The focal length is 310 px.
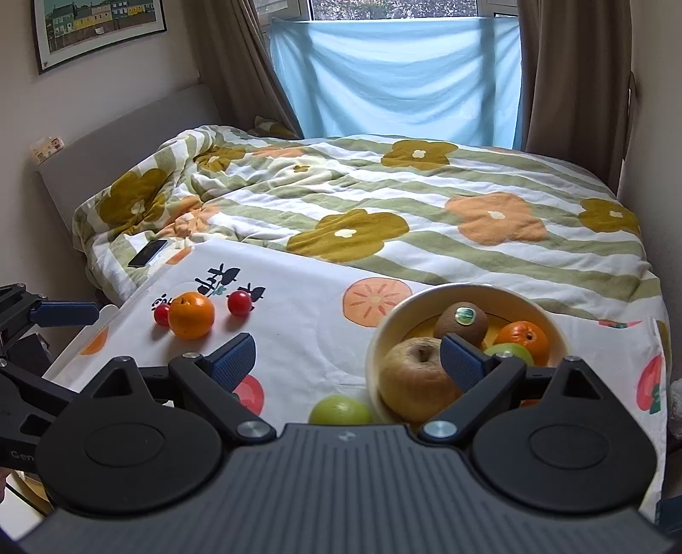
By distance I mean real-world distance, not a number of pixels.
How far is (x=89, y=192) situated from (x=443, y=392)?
137.8cm

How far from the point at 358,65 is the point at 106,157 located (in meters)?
1.26

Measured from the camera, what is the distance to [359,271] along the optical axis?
419 millimetres

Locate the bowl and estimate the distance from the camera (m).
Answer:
(385, 328), 0.299 m

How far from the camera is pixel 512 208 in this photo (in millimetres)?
802

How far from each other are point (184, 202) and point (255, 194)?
0.27 metres

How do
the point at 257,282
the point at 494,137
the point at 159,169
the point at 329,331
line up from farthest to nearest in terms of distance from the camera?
1. the point at 494,137
2. the point at 159,169
3. the point at 257,282
4. the point at 329,331

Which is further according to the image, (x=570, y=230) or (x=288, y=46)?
(x=288, y=46)

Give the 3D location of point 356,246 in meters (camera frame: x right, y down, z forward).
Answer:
(0.028, -0.037, 0.745)

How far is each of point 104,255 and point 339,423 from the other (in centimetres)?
102.5

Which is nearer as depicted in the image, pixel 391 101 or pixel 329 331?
pixel 329 331

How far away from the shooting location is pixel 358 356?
314 millimetres

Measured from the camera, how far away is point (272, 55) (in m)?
1.48

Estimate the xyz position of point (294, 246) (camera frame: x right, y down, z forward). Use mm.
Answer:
(-128, -38, 800)

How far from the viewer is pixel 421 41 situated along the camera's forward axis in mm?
1193

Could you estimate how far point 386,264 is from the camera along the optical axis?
672mm

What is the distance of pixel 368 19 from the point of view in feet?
3.99

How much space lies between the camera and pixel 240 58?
4.673 ft

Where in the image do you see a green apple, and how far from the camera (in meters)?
[338, 410], 0.225 meters
